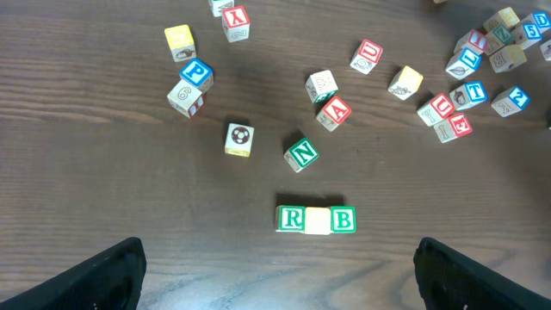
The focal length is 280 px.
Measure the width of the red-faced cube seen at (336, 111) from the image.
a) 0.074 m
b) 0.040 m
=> b)
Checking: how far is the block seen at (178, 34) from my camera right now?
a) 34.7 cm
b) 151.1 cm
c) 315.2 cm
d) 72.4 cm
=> a)
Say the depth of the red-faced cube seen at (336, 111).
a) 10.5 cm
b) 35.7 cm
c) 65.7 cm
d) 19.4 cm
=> b)
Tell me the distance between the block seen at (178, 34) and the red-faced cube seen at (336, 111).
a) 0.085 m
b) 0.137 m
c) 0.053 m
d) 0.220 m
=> d)
